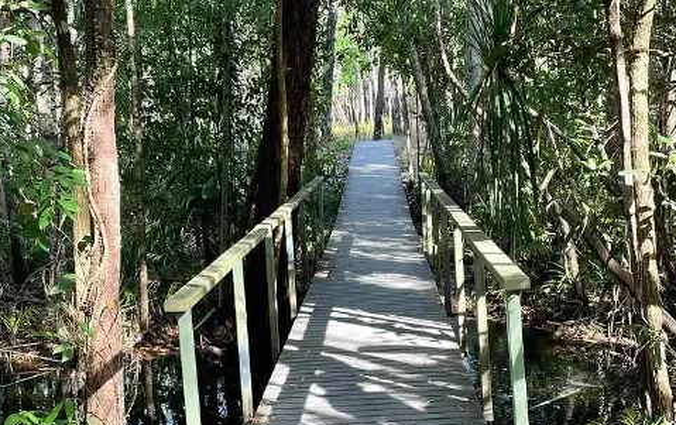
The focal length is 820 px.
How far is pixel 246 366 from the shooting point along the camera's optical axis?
3813mm

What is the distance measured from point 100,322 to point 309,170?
6018mm

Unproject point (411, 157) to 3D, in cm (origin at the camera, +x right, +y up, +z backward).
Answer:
(179, 134, -2005)

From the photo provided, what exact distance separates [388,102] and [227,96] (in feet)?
116

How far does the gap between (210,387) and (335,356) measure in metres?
2.45

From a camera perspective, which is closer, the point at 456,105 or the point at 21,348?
the point at 21,348

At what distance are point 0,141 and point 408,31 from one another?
309 inches

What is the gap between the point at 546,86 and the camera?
6.13m

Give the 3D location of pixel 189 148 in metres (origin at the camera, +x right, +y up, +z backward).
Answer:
(-1.46, 0.63, -8.03)

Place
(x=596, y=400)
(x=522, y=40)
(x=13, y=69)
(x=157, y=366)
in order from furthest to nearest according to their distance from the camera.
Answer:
(x=157, y=366)
(x=596, y=400)
(x=522, y=40)
(x=13, y=69)

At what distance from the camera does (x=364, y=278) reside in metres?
6.52

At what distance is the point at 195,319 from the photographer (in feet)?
25.8

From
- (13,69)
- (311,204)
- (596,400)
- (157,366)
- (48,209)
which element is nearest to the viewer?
(48,209)

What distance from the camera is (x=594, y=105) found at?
22.2ft

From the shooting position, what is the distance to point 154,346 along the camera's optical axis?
24.5 feet

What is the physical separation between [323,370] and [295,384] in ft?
0.79

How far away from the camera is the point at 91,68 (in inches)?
165

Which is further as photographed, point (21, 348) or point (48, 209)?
point (21, 348)

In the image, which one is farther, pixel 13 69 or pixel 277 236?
pixel 277 236

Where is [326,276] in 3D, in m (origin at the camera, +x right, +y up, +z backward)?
(-0.09, -0.51, -6.63)

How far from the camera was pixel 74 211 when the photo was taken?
335cm

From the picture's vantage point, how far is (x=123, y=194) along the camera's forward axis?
7607mm

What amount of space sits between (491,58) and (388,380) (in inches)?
65.5
